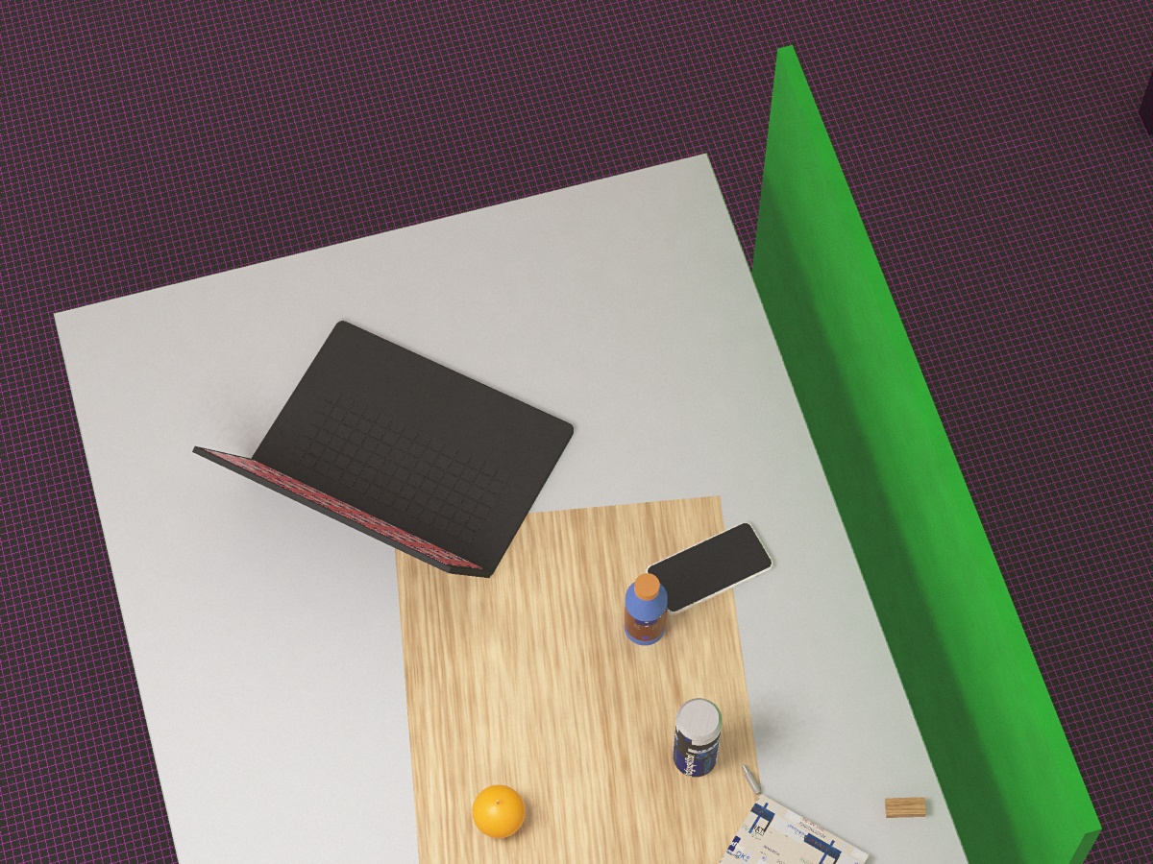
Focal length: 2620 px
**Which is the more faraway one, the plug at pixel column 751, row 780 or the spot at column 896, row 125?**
the spot at column 896, row 125

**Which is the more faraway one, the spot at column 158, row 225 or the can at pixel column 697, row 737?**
the spot at column 158, row 225

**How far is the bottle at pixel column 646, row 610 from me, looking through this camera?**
10.3 ft

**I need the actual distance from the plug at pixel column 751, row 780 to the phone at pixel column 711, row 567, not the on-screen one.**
0.9 ft

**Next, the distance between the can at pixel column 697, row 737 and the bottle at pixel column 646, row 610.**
0.6 ft

